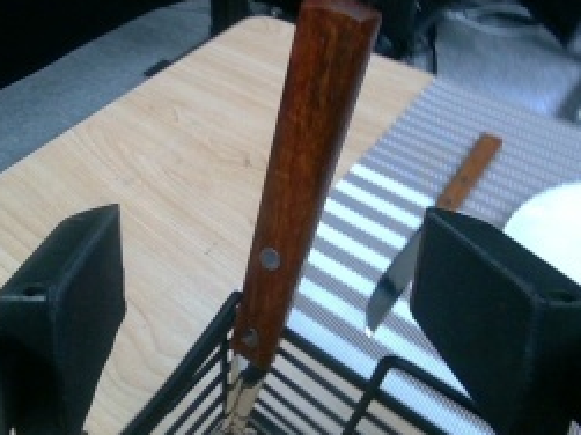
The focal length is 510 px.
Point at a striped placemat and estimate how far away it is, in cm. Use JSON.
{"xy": [552, 156], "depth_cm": 38.2}
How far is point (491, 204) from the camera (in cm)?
35.0
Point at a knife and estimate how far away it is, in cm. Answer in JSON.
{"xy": [394, 281], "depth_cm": 30.8}
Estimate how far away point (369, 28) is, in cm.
9.2
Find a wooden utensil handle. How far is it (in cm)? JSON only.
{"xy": [336, 21], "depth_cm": 9.1}
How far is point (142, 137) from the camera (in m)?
0.411
